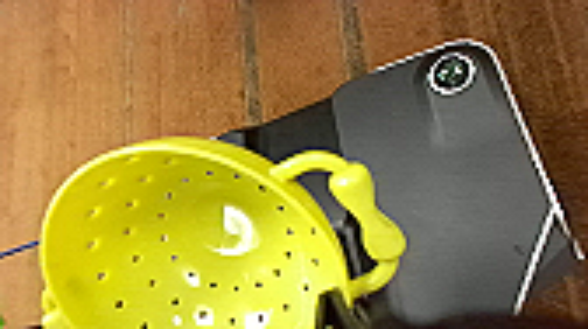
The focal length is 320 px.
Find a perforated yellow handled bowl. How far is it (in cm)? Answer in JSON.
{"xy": [145, 253], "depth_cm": 16.2}
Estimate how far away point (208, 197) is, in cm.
16.6
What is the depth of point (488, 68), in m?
0.427
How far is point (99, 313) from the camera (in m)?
0.147
